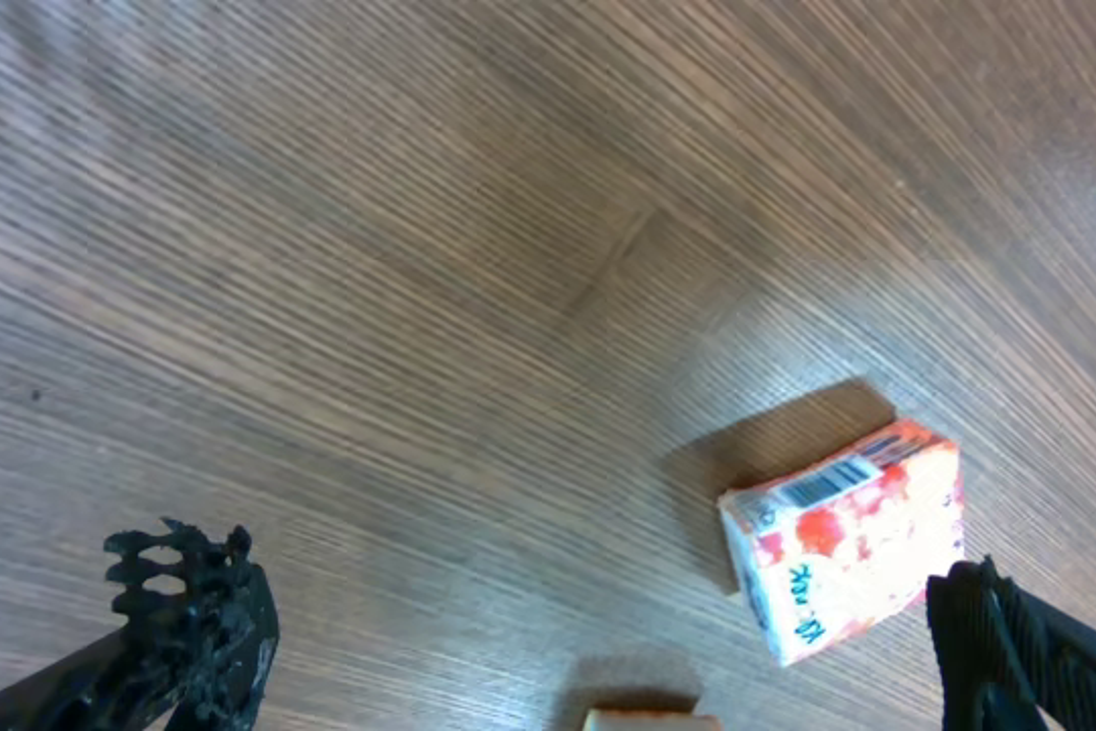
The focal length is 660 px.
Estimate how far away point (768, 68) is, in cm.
16.8
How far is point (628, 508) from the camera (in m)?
0.205
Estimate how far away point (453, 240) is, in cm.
16.1
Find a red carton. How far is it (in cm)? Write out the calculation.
Pixel: (843, 530)
Edges: (826, 462), (889, 614)
Size in pixels = √((889 - 826)² + (614 - 462)²) = 165 px
Real size ≈ 5.1 cm
Distance = focal length × real size / size in pixels = 660 × 5.1 / 165 = 20.4 cm
